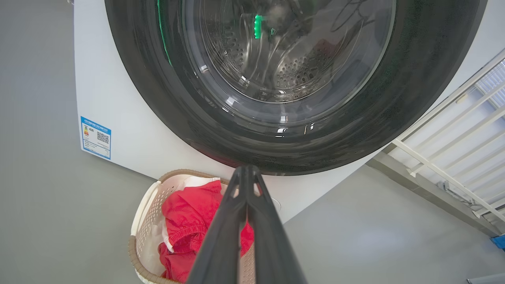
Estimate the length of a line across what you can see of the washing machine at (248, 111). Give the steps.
Real size: about 61.1 cm
Opposite edges: (78, 111), (426, 111)
Apparent size = 426 - 78 = 348 px
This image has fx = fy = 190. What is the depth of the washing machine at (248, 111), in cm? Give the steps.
Distance = focal length * real size / apparent size = 190 * 61.1 / 348 = 33.4 cm
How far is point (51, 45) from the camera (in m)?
0.619
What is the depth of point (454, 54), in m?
0.226
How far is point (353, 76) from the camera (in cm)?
29.8
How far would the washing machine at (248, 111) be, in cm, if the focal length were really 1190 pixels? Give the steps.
Distance = focal length * real size / apparent size = 1190 * 61.1 / 348 = 208.9 cm
